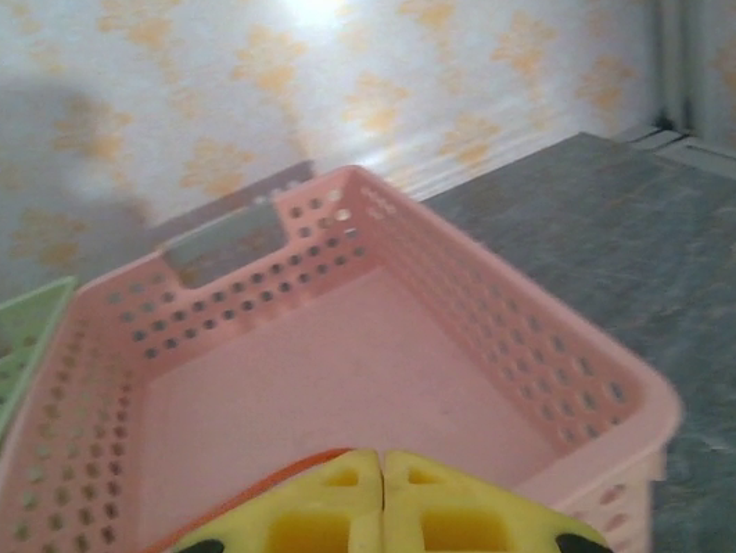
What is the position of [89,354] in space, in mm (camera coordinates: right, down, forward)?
(-166, 46, 327)

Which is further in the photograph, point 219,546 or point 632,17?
point 632,17

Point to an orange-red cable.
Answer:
(282, 476)

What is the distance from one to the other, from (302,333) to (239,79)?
0.206 m

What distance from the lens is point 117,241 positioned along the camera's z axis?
45.0 cm

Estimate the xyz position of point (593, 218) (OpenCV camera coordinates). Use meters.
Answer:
(0.160, -0.041, 0.376)

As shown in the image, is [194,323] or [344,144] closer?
[194,323]

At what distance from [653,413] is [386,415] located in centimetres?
16.3

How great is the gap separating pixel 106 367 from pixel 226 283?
92 mm

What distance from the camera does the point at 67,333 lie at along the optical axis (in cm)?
31.5

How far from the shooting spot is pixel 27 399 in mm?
254

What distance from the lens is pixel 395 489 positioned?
7.6 centimetres

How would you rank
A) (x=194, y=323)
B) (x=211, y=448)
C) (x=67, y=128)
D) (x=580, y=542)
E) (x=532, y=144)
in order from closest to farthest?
(x=580, y=542)
(x=211, y=448)
(x=194, y=323)
(x=67, y=128)
(x=532, y=144)

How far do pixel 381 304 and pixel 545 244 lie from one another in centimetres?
12.0

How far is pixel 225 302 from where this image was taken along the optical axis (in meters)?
0.383

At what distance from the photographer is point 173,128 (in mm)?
425

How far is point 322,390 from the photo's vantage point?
0.315 meters

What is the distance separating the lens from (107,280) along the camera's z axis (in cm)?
35.5
